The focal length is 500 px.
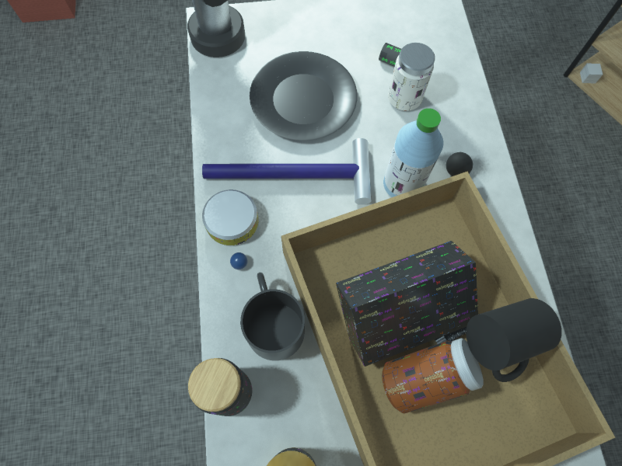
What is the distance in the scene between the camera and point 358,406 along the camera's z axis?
0.699 m

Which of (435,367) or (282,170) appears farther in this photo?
(282,170)

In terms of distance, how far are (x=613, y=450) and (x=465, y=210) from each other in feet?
3.946

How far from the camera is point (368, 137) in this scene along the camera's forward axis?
2.831 ft

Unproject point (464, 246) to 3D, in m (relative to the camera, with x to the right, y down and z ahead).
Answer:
(0.243, 0.022, 0.788)

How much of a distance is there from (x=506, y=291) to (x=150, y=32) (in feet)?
6.180

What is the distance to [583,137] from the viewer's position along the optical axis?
6.272ft

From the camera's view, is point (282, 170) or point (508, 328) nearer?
point (508, 328)

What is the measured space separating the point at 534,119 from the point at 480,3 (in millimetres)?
610

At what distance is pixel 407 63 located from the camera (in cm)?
78.6

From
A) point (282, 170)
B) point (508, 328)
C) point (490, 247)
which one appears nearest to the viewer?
point (508, 328)

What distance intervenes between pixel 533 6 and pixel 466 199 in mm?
1813

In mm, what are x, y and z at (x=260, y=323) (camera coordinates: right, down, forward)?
(-76, 134, 739)

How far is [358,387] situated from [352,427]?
73 millimetres

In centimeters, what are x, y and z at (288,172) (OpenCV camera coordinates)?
(-3.7, -9.8, 81.1)

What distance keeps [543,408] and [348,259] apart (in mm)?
346

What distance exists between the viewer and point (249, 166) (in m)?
0.811

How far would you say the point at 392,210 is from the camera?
0.764 meters

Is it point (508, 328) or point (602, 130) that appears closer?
point (508, 328)

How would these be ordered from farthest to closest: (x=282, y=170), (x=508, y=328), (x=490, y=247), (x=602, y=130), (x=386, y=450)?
(x=602, y=130) > (x=282, y=170) > (x=490, y=247) > (x=386, y=450) > (x=508, y=328)

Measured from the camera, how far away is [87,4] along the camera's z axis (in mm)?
2128

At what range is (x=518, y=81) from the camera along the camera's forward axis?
2.006 m

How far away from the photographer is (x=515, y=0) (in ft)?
7.099
